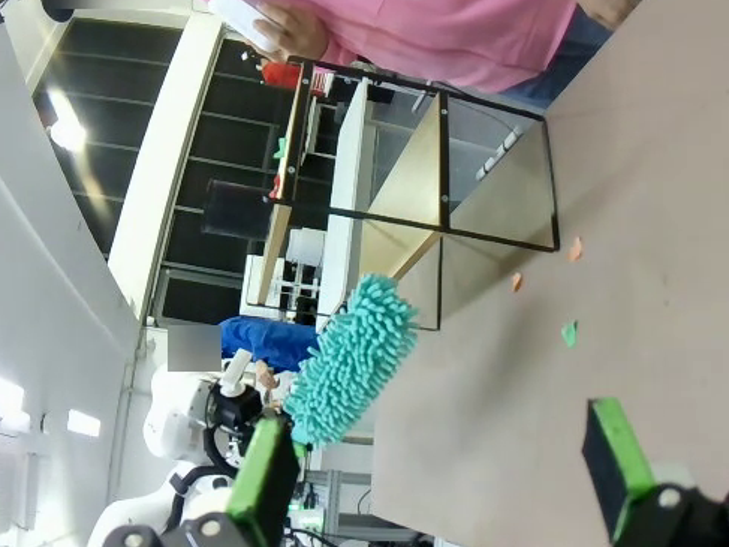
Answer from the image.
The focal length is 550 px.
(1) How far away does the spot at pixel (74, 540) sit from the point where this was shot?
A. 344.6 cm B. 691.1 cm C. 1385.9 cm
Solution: A
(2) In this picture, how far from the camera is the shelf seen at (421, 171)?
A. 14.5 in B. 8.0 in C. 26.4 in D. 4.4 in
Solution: C
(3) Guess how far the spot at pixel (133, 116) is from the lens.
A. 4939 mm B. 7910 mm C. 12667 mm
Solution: A
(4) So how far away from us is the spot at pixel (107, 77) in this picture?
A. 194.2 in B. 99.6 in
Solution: A
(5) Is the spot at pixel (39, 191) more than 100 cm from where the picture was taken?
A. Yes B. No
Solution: A
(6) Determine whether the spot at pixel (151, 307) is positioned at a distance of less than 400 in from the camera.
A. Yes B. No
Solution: A
